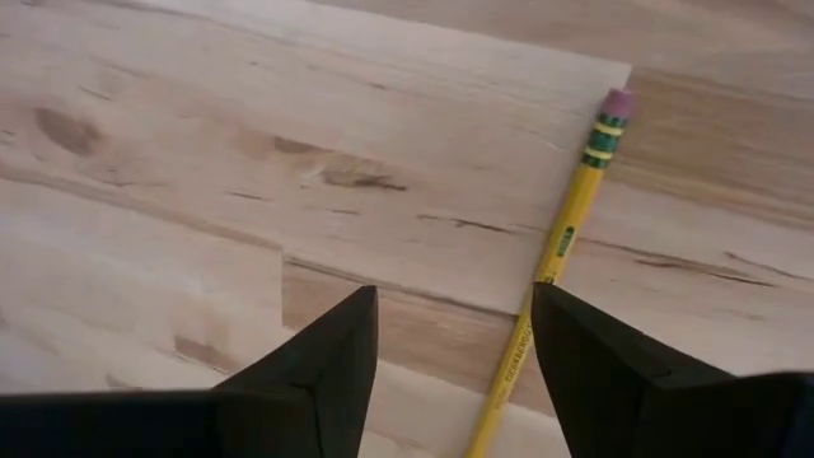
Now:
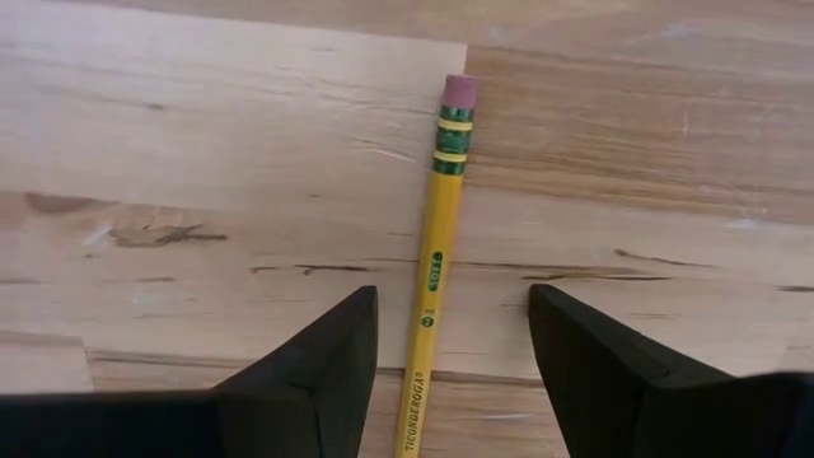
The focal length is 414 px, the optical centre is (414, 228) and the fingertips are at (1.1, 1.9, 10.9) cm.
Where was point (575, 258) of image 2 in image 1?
[686, 253]
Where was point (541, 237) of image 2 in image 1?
[660, 230]
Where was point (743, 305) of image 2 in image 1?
out of view
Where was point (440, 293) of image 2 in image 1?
[565, 259]
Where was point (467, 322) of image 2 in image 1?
[577, 287]
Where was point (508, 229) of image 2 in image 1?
[632, 218]
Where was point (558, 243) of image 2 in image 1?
[674, 238]
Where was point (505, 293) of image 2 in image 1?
[617, 270]
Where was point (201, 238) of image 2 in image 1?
[386, 186]
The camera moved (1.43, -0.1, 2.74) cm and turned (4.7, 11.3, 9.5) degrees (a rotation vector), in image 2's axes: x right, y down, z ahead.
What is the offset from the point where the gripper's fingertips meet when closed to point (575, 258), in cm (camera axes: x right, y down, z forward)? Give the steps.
In image 1: (686, 253)
Lens distortion: small, but the shift is too small to rely on once the turn is undone
Estimated depth ≈ 9.3 cm
Right of the camera = (x - centre x) · depth / focal length = (575 - 414) · 9.3 / 414 = 3.6 cm
Down from the camera = (y - centre y) · depth / focal length = (258 - 228) · 9.3 / 414 = 0.7 cm
From the fingertips = (right, down, depth) - fingertips = (3.6, 0.7, 9.3) - (1.1, 1.9, 10.9) = (2.5, -1.2, -1.6) cm
Would closing now pinch that exact spot? maybe
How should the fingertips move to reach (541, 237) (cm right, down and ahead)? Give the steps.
In image 1: (660, 230)
Lens distortion: small, but the shift is too small to rely on once the turn is undone
Estimated depth ≈ 9.1 cm
Right of the camera = (x - centre x) · depth / focal length = (541 - 414) · 9.1 / 414 = 2.8 cm
Down from the camera = (y - centre y) · depth / focal length = (237 - 228) · 9.1 / 414 = 0.2 cm
From the fingertips = (right, down, depth) - fingertips = (2.8, 0.2, 9.1) - (1.1, 1.9, 10.9) = (1.7, -1.7, -1.8) cm
Would closing now pinch that exact spot? no
